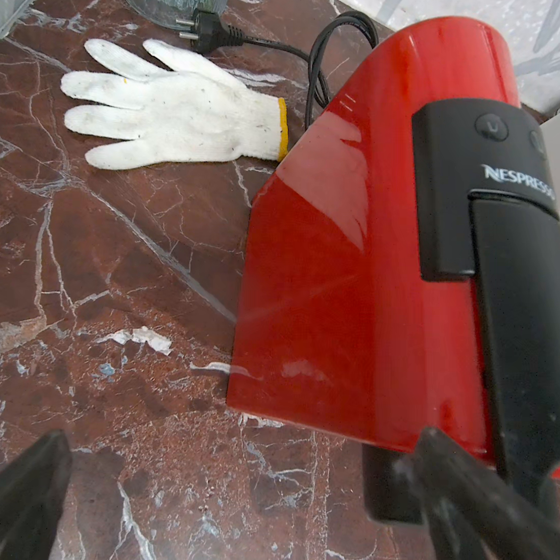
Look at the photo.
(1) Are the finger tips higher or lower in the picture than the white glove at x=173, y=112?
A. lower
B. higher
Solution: A
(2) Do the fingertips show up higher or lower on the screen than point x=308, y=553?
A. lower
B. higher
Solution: B
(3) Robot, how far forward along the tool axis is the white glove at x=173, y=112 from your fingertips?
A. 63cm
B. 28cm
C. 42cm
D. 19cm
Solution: B
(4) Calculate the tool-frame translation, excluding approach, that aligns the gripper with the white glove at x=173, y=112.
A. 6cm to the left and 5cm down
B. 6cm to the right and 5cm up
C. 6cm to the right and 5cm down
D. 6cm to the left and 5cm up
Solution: D
